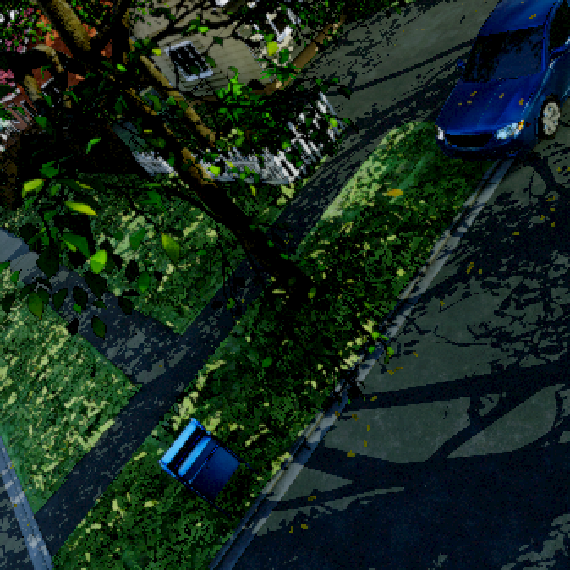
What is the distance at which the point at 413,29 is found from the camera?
1404 centimetres

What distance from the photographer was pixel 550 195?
795cm

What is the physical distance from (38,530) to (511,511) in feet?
25.1

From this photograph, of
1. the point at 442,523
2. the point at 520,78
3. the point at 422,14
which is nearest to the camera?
the point at 442,523

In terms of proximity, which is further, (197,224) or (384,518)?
(197,224)

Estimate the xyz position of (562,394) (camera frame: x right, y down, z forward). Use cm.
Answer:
(292, 113, 604)

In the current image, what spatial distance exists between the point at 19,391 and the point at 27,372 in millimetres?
562

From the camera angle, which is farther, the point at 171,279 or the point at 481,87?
the point at 171,279

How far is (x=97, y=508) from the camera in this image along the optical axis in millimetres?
8780

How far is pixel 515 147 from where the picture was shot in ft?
27.6

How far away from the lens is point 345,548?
6241 mm

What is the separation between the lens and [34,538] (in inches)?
364

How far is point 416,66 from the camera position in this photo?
12.6 metres

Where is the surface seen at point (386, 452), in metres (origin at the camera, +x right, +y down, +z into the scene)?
(1.19, 1.97, 6.73)

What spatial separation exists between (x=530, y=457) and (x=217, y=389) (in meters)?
4.88

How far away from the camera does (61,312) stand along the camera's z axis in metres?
14.7

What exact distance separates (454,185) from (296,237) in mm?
3111

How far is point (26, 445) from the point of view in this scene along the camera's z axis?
11.2 metres

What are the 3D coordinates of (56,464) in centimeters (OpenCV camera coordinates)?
(-434, 335, 1026)

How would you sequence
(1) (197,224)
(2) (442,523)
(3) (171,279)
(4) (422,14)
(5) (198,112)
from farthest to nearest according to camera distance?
(5) (198,112) > (4) (422,14) > (1) (197,224) > (3) (171,279) > (2) (442,523)

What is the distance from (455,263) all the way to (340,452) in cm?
321

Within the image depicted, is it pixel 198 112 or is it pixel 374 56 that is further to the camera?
pixel 198 112

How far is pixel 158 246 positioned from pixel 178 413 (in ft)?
19.3
